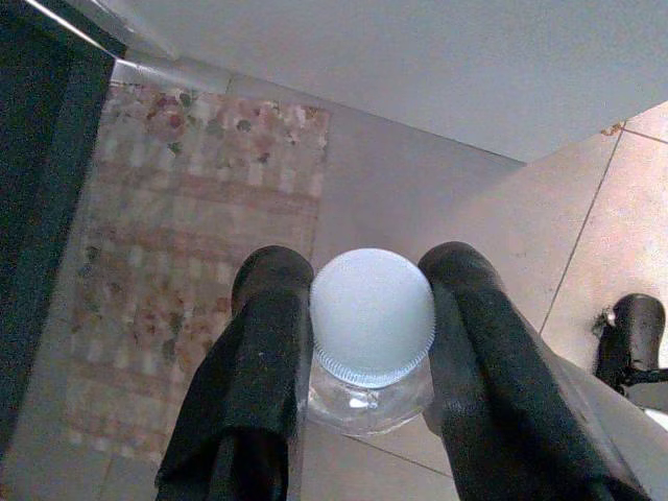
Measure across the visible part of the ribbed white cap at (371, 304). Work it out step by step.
Actual size ≈ 2.9 cm
Endpoints: (368, 249), (376, 388)
Size in pixels = √((376 - 368)² + (388 - 249)²) = 139 px
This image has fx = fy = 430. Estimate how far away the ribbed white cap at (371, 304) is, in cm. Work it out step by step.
Depth = focal length × actual size / size in pixels = 430 × 2.9 / 139 = 9.0 cm
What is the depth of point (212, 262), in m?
0.707
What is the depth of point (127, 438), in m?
0.752
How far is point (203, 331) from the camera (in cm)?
71.9
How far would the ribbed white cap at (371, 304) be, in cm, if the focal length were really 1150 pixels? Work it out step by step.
Depth = focal length × actual size / size in pixels = 1150 × 2.9 / 139 = 24.0 cm
